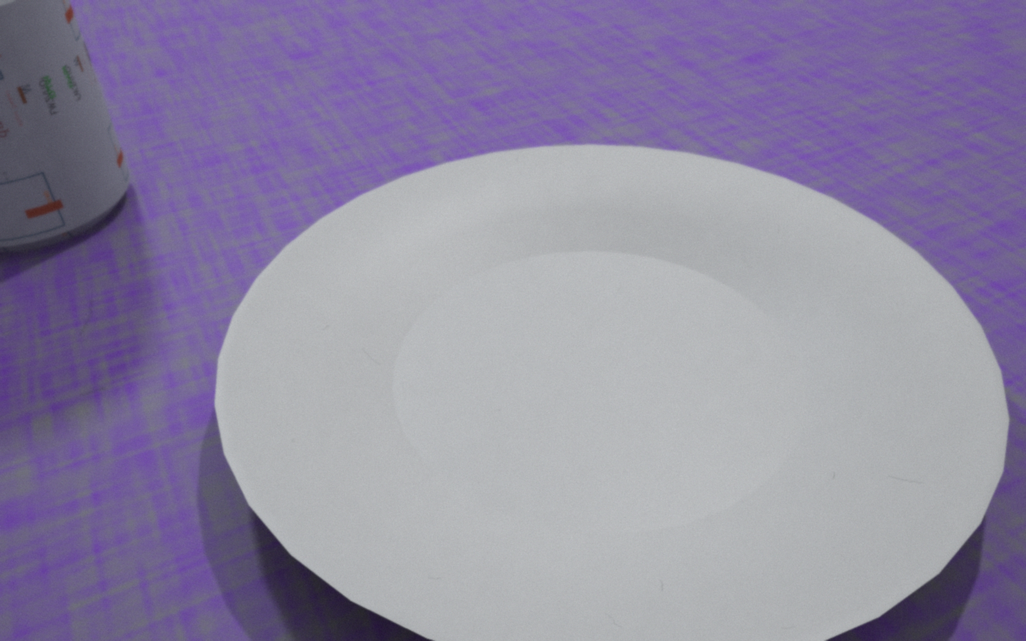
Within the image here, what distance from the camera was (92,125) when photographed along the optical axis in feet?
0.95

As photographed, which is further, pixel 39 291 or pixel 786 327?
pixel 39 291

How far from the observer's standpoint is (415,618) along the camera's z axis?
0.523 ft

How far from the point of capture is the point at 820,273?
0.25 m

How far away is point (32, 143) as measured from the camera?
0.27 metres

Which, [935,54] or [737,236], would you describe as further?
[935,54]

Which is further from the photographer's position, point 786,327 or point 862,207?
point 862,207

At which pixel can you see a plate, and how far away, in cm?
[611, 403], 22.5 cm

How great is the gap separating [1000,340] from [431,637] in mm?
187

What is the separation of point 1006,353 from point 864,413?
62mm

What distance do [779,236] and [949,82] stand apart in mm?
179

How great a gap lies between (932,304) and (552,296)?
0.346 feet

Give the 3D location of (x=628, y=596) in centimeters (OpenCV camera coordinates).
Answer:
(2.3, 5.5, 17.0)

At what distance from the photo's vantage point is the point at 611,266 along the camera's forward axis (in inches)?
10.72

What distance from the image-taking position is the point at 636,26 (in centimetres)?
44.3

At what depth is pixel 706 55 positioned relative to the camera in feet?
1.35

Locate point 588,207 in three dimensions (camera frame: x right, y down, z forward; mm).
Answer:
(25, -38, 288)

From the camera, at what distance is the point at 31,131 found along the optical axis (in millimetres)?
270
